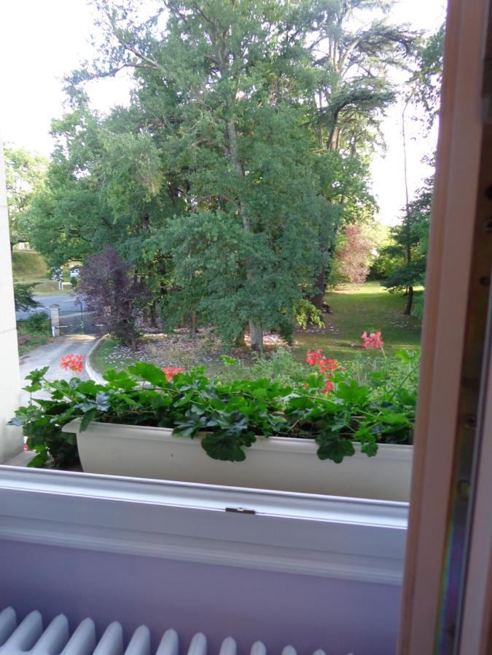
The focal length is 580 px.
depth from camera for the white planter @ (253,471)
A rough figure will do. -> 1.3 m.
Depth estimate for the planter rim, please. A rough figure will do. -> 1.3 m.
